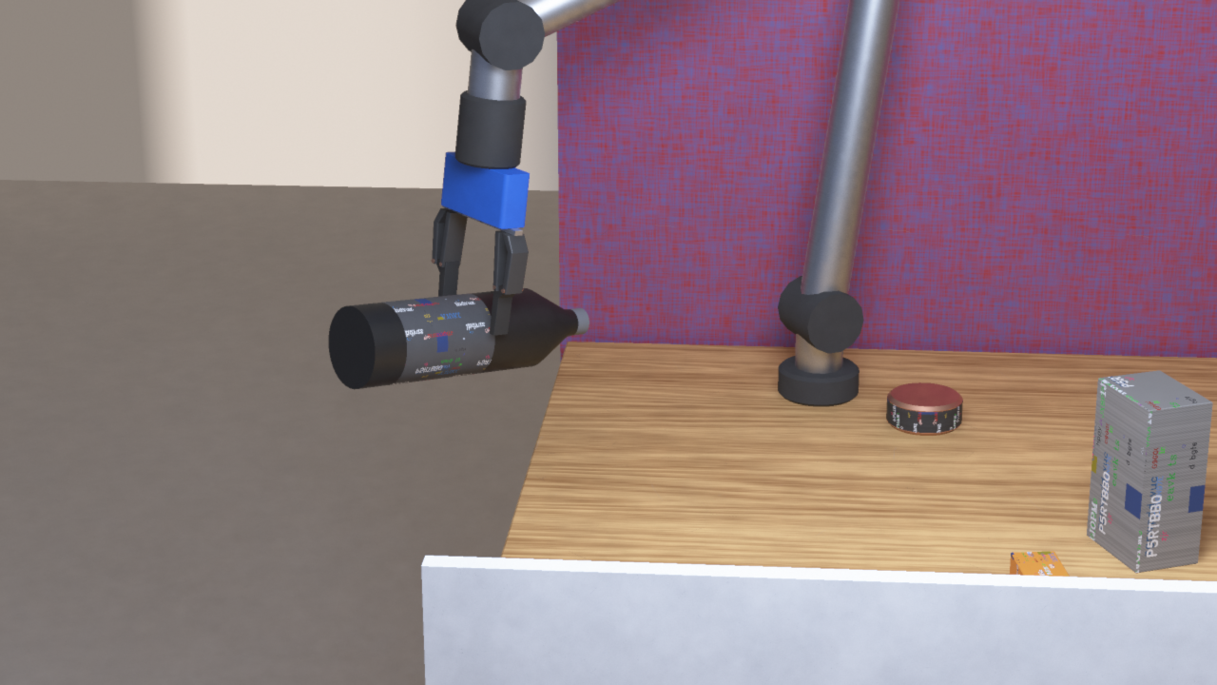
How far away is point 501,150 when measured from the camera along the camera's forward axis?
92.13 inches

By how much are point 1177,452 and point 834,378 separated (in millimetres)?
533

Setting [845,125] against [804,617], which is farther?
[845,125]

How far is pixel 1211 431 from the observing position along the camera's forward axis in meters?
2.502

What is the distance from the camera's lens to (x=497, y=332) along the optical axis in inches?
93.79

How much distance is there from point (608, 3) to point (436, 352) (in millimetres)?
410

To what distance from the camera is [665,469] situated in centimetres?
240.2

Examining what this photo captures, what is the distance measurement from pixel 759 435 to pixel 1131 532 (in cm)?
48.9

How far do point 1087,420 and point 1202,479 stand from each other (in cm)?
39.6

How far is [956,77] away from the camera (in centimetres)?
266.1

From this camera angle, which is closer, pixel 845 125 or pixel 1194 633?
pixel 1194 633

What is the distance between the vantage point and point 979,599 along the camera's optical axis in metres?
1.748

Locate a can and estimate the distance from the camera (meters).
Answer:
(924, 409), 2.479 meters

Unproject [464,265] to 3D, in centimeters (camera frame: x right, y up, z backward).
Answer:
(-39.9, 21.2, -616.9)

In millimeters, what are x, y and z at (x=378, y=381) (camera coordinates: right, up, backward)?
(-239, -40, -2321)

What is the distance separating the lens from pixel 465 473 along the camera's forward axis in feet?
15.630

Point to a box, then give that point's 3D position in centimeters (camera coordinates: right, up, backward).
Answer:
(1149,470), at (51.4, -12.2, -211.8)

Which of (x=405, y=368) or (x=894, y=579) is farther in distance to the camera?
(x=405, y=368)

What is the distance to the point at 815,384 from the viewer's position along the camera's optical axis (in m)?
2.566
